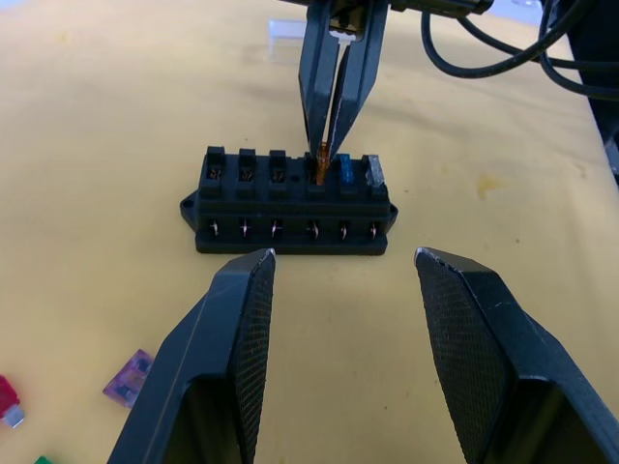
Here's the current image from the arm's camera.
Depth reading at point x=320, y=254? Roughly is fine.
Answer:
193 mm
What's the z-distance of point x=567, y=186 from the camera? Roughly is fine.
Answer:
247 mm
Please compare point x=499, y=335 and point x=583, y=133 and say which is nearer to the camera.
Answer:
point x=499, y=335
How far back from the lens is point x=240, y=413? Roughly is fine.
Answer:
61 mm
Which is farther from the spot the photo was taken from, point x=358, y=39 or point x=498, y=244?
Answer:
point x=498, y=244
